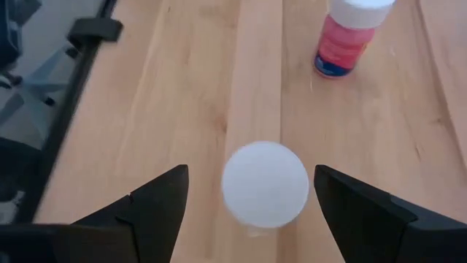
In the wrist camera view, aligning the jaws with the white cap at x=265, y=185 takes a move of 1 cm right and 1 cm down.
